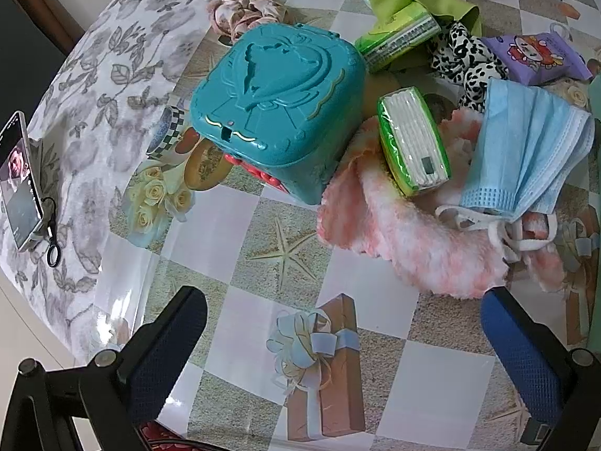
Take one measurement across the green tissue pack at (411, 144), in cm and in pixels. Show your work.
Physical size: about 4.9 cm
Opposite edges: (394, 91), (427, 190)
Size in the image = sqrt((427 - 394)^2 + (190 - 91)^2) = 104 px
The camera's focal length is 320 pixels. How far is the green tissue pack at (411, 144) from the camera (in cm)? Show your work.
Distance from the camera = focal length * physical size / size in the image = 320 * 4.9 / 104 = 15.1 cm
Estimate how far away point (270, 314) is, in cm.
19.8
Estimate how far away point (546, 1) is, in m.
0.268
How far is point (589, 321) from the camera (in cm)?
17.0
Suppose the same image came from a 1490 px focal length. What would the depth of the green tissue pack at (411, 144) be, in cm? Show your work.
Distance from the camera = focal length * physical size / size in the image = 1490 * 4.9 / 104 = 70.2 cm
